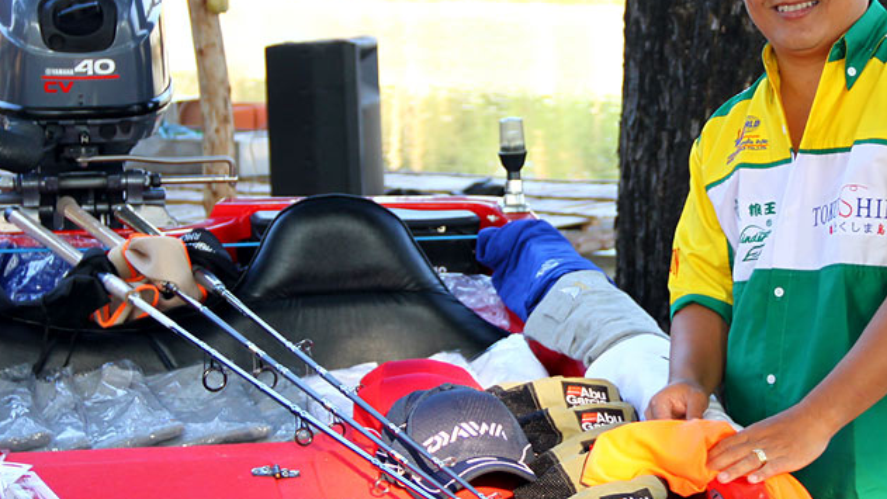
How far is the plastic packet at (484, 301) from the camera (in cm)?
448.0
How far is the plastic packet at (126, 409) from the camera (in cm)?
350.4
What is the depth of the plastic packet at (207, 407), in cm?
356.6
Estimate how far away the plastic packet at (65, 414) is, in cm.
349.2
